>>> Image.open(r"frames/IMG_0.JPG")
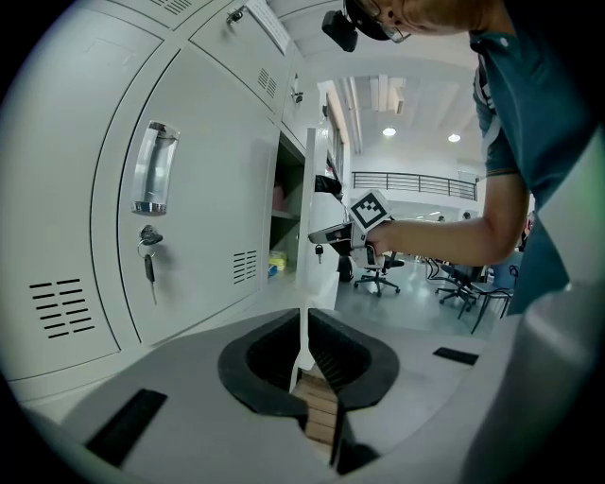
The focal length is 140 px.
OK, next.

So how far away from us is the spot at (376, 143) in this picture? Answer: 504.2 cm
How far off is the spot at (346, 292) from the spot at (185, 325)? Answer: 209.7 cm
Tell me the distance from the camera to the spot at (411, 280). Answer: 233.1 cm
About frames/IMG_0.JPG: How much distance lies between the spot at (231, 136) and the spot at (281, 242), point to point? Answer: 51.3 cm
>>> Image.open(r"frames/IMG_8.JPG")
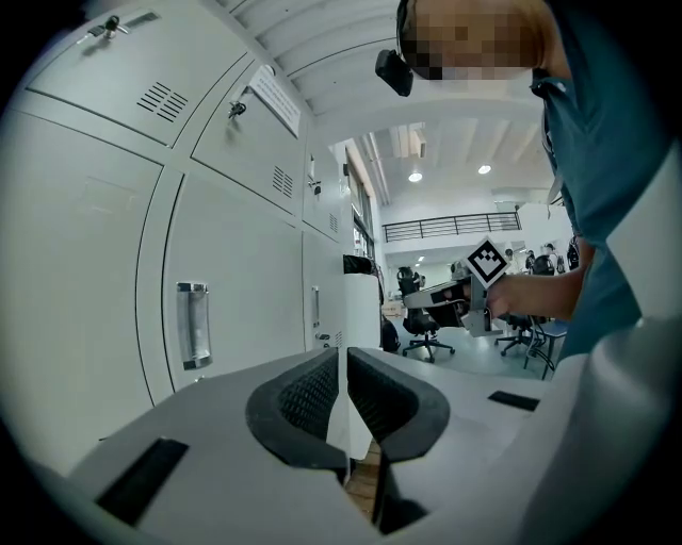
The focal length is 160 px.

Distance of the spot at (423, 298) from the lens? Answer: 27.0 cm
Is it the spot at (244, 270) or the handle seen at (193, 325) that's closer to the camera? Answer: The handle seen at (193, 325)
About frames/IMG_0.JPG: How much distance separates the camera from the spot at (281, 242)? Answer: 67.9 cm
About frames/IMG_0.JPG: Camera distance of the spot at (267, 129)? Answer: 28.5 cm
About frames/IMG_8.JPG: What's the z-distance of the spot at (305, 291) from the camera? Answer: 41.2 cm
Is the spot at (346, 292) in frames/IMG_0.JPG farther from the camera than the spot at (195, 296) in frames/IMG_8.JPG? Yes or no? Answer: Yes
